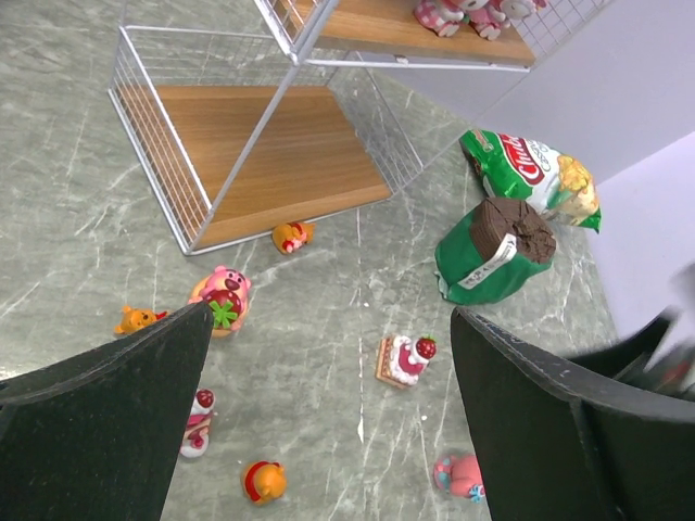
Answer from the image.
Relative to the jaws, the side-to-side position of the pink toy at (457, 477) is 12.0 cm right.
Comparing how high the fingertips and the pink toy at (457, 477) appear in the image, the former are higher.
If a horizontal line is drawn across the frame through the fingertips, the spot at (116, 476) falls below it.
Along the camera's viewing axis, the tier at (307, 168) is 52.1 cm out.
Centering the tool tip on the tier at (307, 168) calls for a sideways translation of 4.5 cm left.
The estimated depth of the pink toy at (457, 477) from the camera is 43.1 cm.
